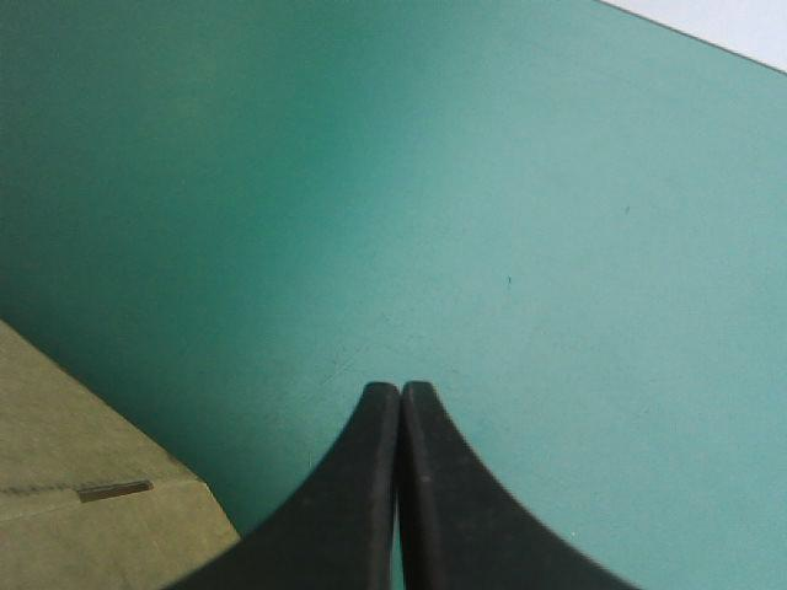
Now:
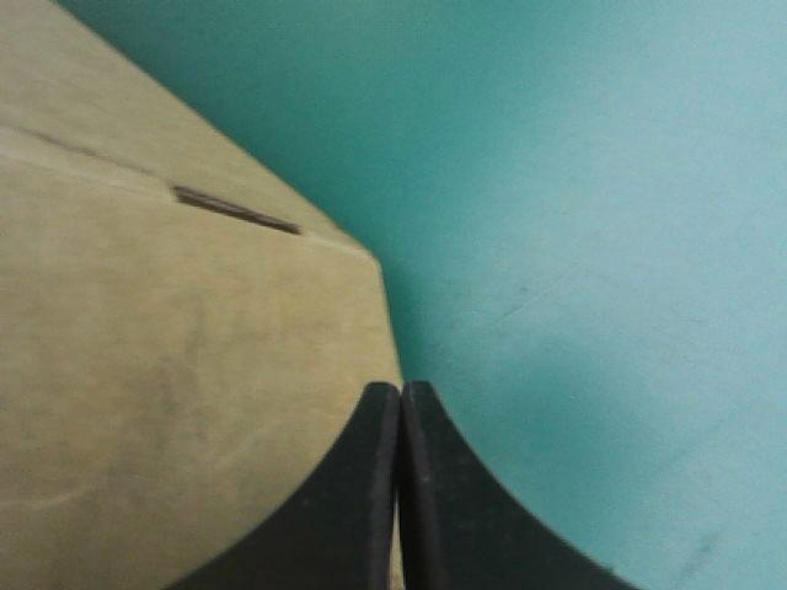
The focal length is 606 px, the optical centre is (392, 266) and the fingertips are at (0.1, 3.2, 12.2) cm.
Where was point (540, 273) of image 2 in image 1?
[345, 348]
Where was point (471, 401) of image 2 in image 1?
[299, 456]
